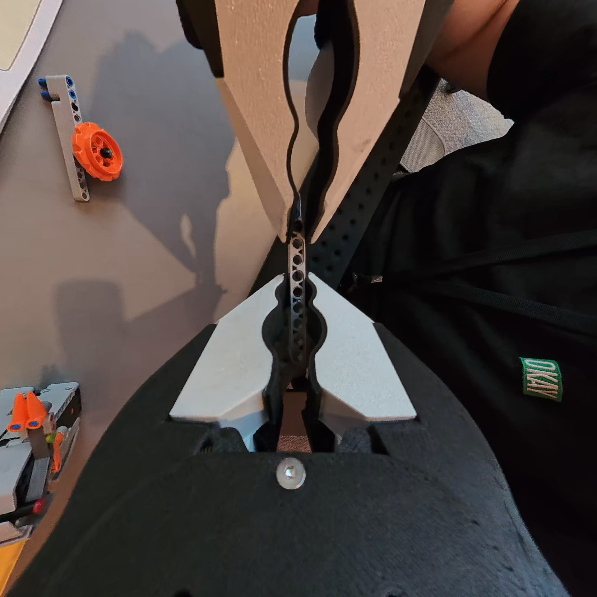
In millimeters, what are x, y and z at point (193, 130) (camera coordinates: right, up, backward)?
(-100, 161, -240)

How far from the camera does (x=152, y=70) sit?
0.713 feet

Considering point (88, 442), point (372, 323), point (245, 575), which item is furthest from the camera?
point (88, 442)

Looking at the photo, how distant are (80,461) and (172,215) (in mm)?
275

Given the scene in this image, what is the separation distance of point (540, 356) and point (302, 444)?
0.473m

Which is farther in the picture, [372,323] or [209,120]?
[209,120]

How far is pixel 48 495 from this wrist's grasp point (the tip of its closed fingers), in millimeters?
253

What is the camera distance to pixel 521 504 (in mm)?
221

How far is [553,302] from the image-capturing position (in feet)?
0.706

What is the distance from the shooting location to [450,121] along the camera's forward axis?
1222mm

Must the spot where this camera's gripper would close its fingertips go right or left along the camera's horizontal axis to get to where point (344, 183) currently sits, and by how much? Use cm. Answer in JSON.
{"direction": "right", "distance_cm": 2.0}

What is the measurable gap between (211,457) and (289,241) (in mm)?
94

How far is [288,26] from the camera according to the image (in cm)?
7.2

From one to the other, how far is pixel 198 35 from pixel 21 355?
0.298 m

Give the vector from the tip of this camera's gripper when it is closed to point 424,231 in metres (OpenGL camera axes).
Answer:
(0.146, 0.062, -0.135)

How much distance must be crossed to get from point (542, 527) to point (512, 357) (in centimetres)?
13.9

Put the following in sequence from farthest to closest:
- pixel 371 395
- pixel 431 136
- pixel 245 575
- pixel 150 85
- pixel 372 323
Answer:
pixel 431 136 → pixel 150 85 → pixel 372 323 → pixel 371 395 → pixel 245 575

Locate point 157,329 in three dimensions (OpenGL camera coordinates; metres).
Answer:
(-0.150, -0.033, -0.267)

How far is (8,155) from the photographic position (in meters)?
0.194

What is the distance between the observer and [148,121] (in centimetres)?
22.4

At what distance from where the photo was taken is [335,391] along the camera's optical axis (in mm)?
70

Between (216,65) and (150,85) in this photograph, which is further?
(150,85)

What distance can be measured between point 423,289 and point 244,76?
259 millimetres

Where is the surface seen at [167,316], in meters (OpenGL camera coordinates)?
(-0.140, -0.019, -0.268)

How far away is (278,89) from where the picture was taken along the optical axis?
80 mm

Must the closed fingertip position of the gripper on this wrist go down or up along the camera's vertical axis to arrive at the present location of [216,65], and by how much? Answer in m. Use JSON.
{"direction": "up", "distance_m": 0.054}

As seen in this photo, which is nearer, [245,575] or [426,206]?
[245,575]
